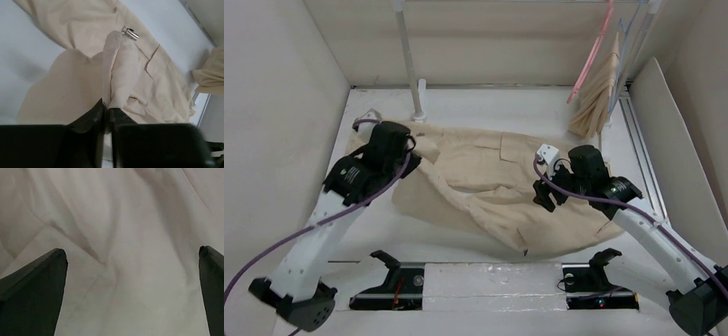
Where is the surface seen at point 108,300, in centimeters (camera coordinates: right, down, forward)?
(-0.3, 4.4, 30.3)

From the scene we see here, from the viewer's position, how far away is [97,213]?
289 millimetres

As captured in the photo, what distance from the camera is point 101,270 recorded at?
298mm

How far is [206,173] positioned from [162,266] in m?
0.094

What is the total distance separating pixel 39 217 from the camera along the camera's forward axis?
0.959 feet

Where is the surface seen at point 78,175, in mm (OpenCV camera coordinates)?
(-31, -70, 286)

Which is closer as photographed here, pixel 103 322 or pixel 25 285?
pixel 25 285

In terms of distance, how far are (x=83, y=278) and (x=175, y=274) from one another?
86 mm

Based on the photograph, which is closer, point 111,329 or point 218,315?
point 218,315

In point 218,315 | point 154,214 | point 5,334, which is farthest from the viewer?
point 154,214

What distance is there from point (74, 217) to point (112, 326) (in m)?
0.109

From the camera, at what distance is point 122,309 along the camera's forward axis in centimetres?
30.3

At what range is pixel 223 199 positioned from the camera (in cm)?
27.3

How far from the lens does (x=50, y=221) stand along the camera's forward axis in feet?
0.959

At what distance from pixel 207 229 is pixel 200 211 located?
0.015 metres

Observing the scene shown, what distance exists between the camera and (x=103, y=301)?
0.997ft

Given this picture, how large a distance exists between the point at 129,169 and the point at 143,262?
0.087 m

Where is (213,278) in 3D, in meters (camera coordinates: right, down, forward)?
(0.039, 0.010, 0.118)

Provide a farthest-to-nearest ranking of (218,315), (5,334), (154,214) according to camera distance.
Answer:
(154,214)
(218,315)
(5,334)

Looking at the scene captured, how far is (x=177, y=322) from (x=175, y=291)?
0.030m

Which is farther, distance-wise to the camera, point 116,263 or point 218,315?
point 116,263

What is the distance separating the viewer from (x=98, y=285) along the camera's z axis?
0.988 feet

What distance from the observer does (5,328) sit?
0.297ft
